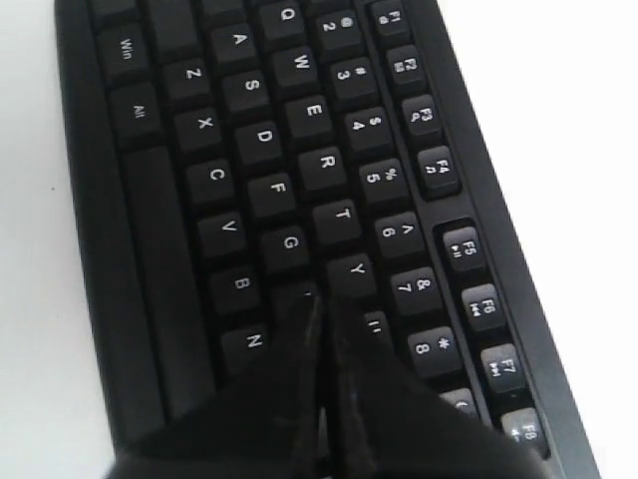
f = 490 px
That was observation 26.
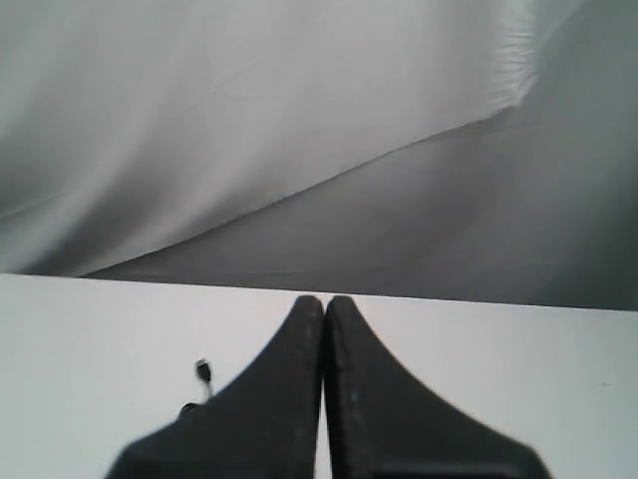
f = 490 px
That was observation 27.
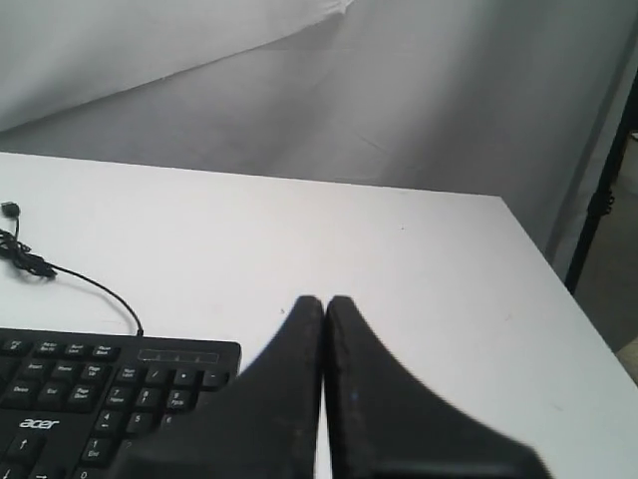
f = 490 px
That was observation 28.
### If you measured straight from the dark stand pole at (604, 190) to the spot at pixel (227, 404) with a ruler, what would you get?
96.8 centimetres

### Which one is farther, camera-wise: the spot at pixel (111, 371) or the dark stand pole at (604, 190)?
The dark stand pole at (604, 190)

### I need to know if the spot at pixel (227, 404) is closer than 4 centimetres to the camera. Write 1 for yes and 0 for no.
0

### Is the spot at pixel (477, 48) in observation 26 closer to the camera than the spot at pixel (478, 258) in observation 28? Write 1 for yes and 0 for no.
1

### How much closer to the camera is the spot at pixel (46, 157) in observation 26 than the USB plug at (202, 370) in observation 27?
43.2 centimetres

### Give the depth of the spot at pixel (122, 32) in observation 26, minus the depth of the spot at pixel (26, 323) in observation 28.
-25.3 centimetres

